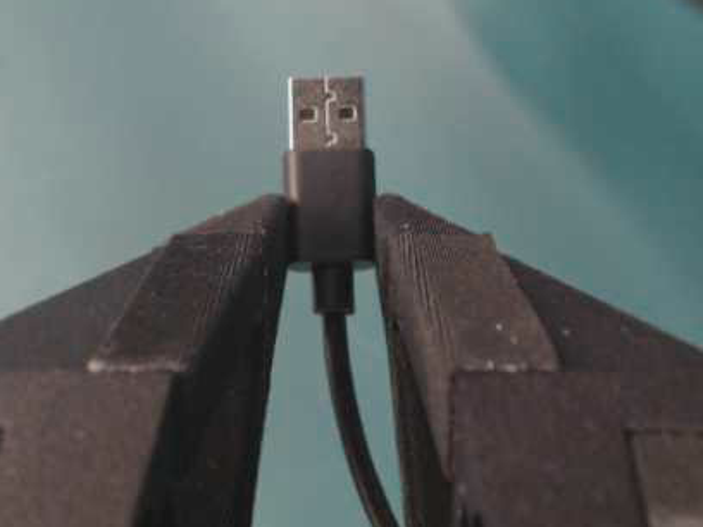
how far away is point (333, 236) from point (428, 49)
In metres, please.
0.130
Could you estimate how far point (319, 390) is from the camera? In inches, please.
10.0
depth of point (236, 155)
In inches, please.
11.2
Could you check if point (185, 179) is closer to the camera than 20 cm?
No.
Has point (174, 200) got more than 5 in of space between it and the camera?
Yes.
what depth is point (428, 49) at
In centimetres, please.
28.3
